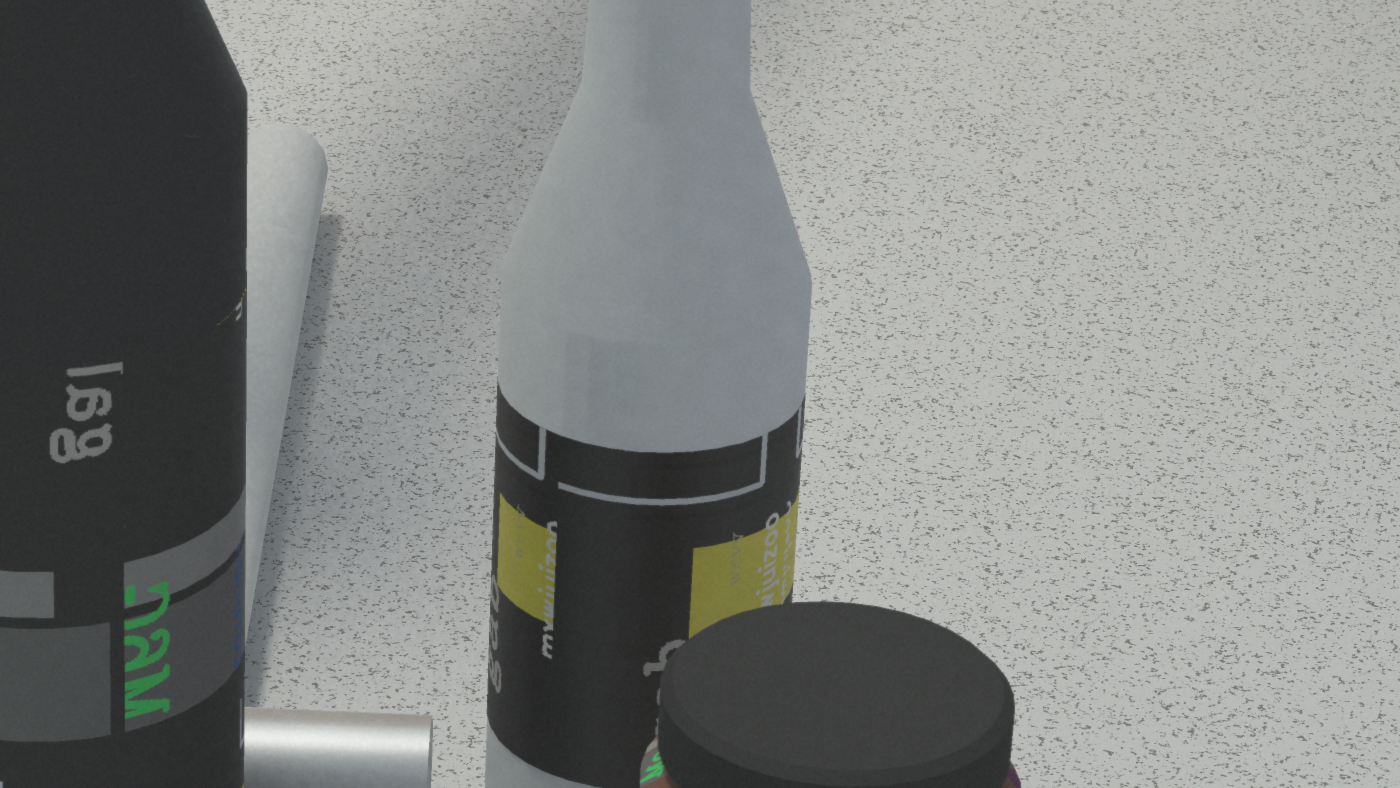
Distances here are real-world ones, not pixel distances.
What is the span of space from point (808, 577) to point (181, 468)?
26.3 centimetres

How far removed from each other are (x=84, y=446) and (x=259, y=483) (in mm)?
234

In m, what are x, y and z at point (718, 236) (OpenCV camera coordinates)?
(0.003, -0.029, 0.898)

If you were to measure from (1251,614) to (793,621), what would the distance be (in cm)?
27.5

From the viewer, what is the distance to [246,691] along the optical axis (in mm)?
1047

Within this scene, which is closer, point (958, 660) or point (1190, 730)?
point (958, 660)

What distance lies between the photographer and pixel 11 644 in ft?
2.866

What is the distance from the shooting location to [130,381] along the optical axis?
2.808ft

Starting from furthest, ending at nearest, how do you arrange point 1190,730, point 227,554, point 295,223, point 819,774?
point 295,223
point 1190,730
point 227,554
point 819,774

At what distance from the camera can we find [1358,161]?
1.333 m

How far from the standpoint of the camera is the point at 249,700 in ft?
3.423

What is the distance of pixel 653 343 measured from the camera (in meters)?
0.897

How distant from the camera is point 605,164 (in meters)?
0.896

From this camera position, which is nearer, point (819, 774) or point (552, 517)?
point (819, 774)

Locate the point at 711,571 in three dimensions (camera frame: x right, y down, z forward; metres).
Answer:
(0.002, 0.034, 0.922)

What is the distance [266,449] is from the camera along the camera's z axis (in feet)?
3.628

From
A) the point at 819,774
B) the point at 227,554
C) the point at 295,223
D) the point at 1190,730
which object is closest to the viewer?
the point at 819,774

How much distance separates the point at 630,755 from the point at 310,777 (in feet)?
0.256

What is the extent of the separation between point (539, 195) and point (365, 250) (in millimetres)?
344

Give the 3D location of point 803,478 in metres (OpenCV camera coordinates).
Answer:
(0.025, 0.020, 1.148)

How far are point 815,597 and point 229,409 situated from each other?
0.247m

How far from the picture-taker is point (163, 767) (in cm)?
89.7

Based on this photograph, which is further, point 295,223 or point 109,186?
point 295,223
